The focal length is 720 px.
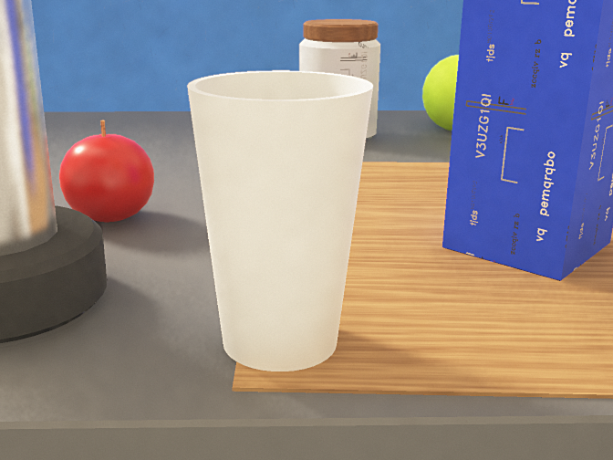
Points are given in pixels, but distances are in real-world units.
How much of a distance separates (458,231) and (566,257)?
0.062m

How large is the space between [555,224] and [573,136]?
0.155 ft

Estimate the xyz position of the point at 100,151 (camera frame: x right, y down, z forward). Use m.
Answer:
(-0.128, -0.048, 0.443)

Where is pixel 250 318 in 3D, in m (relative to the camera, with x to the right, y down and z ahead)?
(-0.023, 0.036, 0.291)

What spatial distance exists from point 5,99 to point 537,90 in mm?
256

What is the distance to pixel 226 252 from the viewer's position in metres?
0.284

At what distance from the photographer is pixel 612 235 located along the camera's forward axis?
45.5 centimetres

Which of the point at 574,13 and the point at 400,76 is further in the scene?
the point at 400,76

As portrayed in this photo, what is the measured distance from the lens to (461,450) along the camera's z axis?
0.915 ft

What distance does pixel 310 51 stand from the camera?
0.651m

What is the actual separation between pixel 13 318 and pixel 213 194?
11.5cm

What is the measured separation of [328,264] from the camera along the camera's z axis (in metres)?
0.286

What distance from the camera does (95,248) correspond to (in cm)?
34.7

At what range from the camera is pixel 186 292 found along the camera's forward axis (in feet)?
1.225

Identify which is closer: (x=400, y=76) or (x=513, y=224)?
(x=513, y=224)

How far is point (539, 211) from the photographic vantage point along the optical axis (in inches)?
15.21

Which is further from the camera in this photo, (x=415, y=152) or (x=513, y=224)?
(x=415, y=152)
